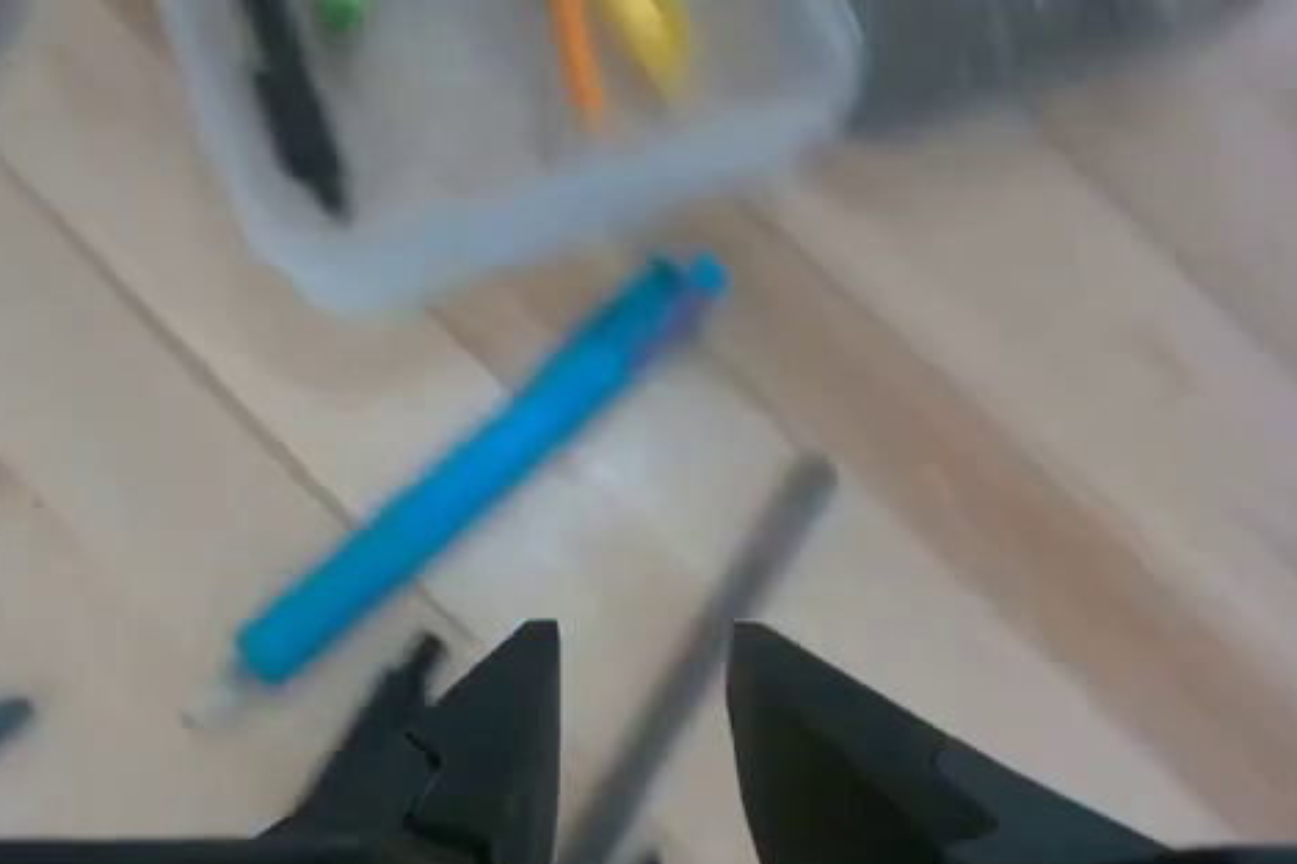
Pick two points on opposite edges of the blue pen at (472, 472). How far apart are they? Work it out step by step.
Physical size ~ 14.8 cm
Opposite edges: (191, 721), (713, 261)
Size in pixels = sqrt((713 - 191)**2 + (721 - 261)**2) = 696 px
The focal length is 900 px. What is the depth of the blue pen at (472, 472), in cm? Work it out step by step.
Depth = focal length * physical size / size in pixels = 900 * 14.8 / 696 = 19.1 cm
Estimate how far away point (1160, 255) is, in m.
0.23
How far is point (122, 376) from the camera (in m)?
0.19
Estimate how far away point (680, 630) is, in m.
0.19
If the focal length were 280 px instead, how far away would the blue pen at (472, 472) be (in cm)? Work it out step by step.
Depth = focal length * physical size / size in pixels = 280 * 14.8 / 696 = 6.0 cm
